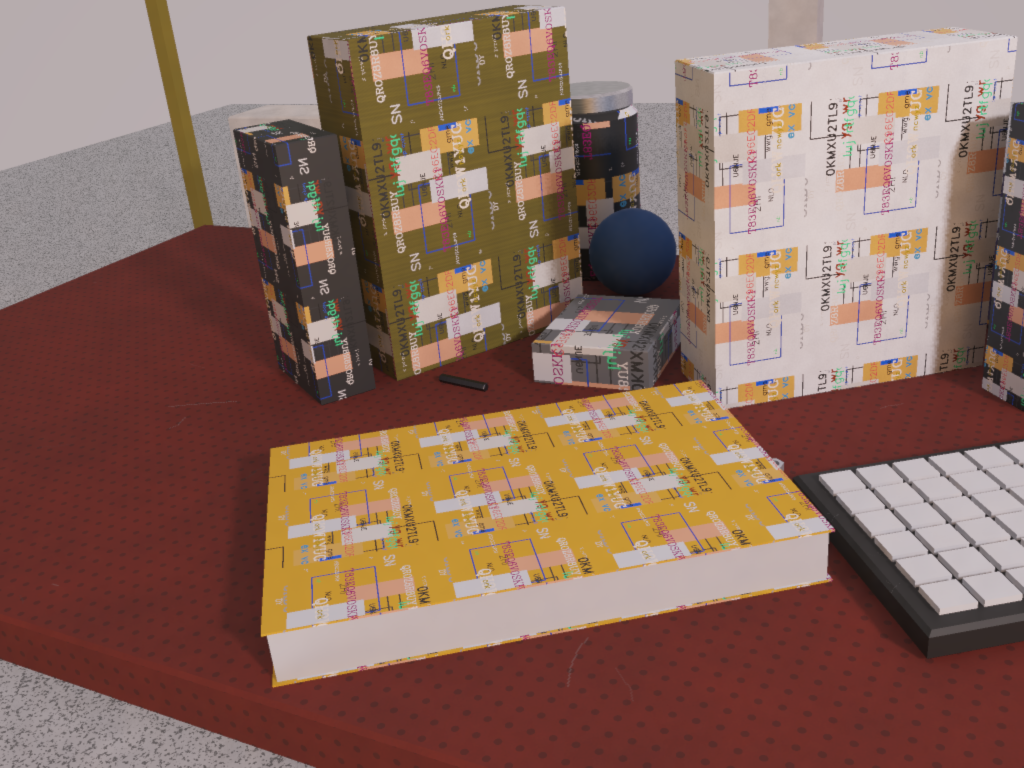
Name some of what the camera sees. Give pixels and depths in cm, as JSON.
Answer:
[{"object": "box", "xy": [306, 256], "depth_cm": 63.9}]

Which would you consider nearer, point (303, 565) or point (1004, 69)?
point (303, 565)

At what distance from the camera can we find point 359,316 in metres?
0.67

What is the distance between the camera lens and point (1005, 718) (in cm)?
37.9

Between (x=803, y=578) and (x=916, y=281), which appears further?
(x=916, y=281)

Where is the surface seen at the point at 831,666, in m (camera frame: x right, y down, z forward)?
(0.125, 0.111, 0.412)

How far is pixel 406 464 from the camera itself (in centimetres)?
53.8

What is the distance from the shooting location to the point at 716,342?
60.3 centimetres

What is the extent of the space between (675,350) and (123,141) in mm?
5531

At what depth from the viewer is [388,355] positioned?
70.1cm

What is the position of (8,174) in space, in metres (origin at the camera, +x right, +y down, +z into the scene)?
(-2.426, -1.010, 5.052)

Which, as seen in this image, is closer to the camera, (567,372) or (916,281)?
(916,281)

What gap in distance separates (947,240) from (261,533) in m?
0.42

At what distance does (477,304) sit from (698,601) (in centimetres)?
32.2

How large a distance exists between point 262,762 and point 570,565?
103.0cm

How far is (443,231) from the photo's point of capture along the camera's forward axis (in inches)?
27.04

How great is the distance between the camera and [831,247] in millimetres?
594

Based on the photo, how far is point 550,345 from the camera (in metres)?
0.67
